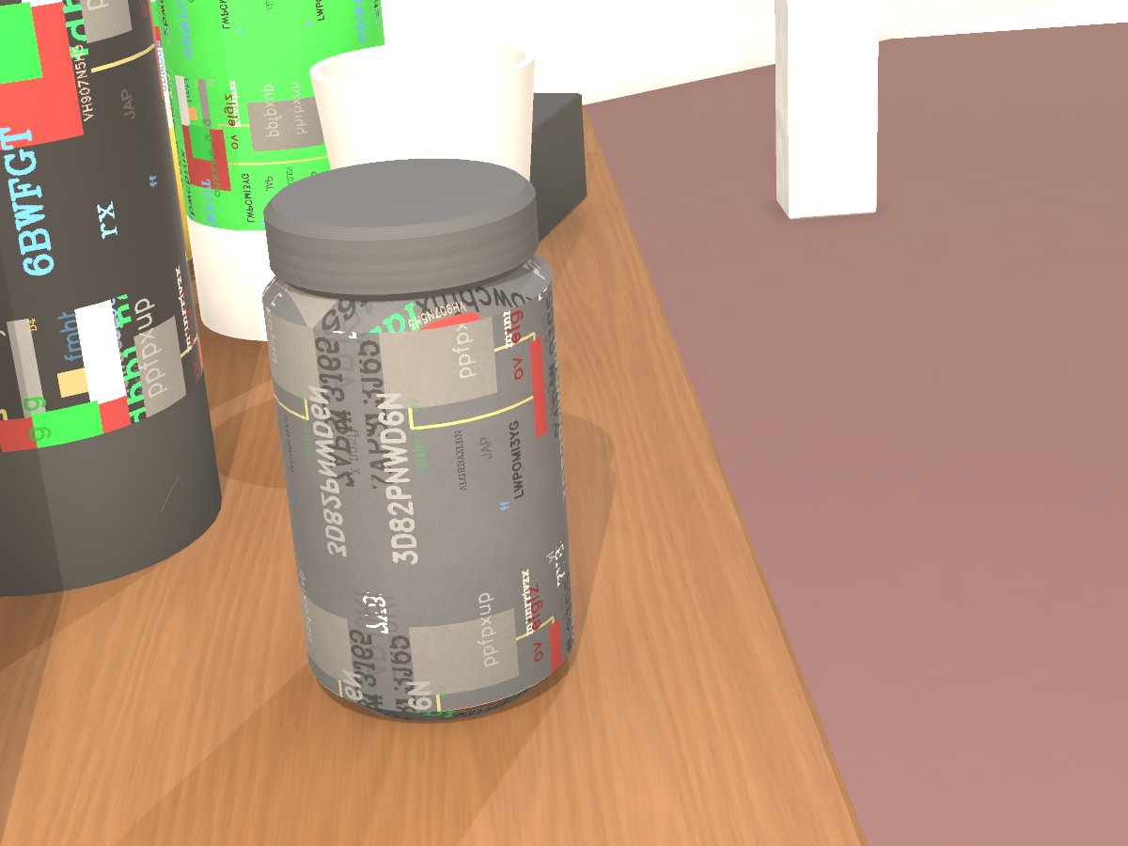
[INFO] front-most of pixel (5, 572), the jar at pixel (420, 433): The jar at pixel (420, 433).
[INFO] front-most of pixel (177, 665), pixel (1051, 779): Pixel (177, 665).
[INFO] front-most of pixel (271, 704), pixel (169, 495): Pixel (271, 704).
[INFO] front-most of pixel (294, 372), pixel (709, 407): Pixel (294, 372).
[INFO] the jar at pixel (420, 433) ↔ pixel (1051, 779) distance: 1.515 m.
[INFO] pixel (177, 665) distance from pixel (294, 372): 0.095 m.
